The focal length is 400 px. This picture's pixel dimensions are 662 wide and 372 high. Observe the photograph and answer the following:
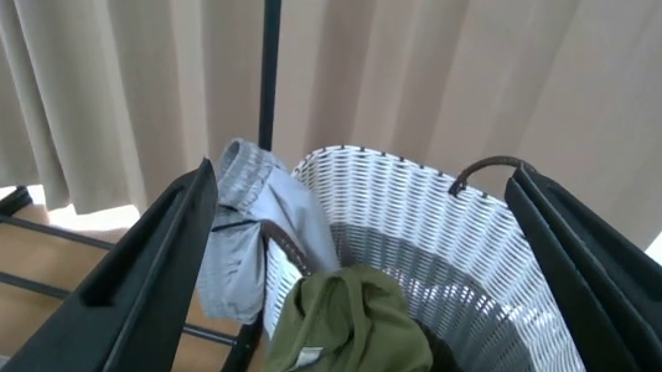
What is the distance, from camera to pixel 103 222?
1.062 meters

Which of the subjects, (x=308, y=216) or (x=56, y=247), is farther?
(x=56, y=247)

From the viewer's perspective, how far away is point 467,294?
2.074 ft

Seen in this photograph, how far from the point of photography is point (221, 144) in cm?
88.5

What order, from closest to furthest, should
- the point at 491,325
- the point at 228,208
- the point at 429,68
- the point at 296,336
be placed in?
the point at 296,336 < the point at 228,208 < the point at 491,325 < the point at 429,68

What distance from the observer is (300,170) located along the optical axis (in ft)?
1.986

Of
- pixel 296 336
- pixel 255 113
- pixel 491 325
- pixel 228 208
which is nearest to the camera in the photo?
pixel 296 336

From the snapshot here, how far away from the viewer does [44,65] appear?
0.842 m

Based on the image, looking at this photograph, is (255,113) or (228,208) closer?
(228,208)

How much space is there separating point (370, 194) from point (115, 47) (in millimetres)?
573

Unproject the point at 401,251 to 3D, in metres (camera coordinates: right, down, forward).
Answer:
(0.126, 0.115, 0.699)

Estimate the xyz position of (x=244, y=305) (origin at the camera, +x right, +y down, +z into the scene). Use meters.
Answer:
(-0.097, 0.137, 0.455)

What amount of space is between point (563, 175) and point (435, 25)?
1.317 feet

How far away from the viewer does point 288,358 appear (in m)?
0.323

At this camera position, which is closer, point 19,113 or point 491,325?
point 491,325

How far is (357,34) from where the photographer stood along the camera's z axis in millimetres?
734

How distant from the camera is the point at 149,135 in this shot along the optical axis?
913 millimetres

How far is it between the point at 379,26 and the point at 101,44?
21.79 inches

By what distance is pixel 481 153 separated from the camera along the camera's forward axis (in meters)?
0.796

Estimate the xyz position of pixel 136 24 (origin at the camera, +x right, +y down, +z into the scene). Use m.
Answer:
(-0.374, -0.314, 0.783)

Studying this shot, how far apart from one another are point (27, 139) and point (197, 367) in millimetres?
759

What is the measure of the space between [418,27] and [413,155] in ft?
0.828

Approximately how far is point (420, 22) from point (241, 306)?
53.7 centimetres
